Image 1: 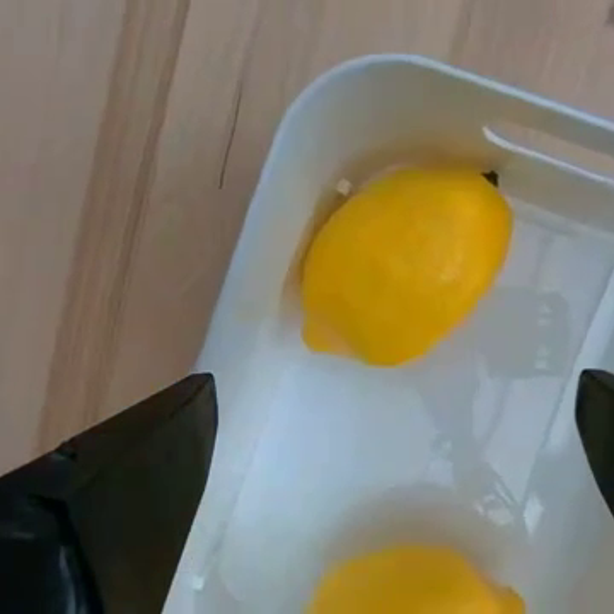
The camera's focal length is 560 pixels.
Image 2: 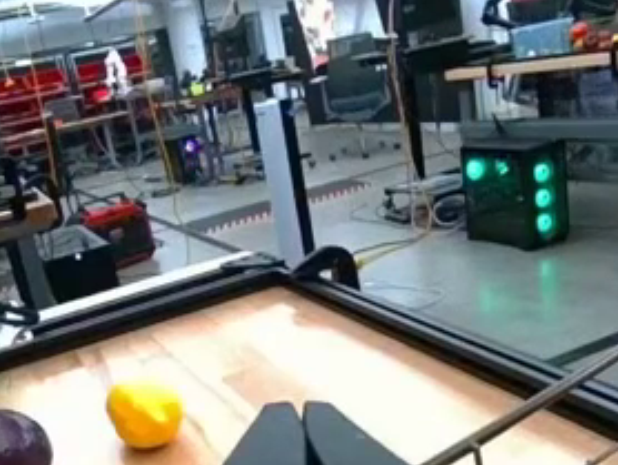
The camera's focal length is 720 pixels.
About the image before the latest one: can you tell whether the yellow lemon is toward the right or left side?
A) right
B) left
A)
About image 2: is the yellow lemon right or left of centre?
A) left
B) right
A)
